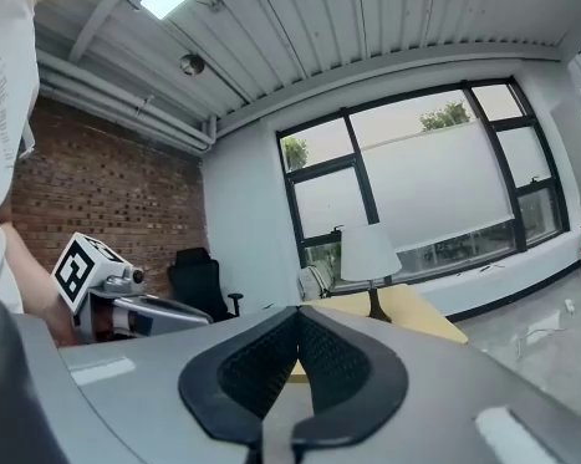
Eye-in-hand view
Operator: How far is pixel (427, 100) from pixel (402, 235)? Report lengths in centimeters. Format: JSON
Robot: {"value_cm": 173}
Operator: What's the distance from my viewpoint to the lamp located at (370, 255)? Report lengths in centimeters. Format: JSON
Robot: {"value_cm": 55}
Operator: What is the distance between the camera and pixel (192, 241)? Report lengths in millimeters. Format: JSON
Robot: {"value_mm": 2140}
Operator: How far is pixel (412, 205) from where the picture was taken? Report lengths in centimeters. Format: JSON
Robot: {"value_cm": 179}
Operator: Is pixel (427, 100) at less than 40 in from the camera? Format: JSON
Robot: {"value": false}
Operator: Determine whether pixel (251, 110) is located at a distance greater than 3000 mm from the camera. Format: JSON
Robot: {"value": false}
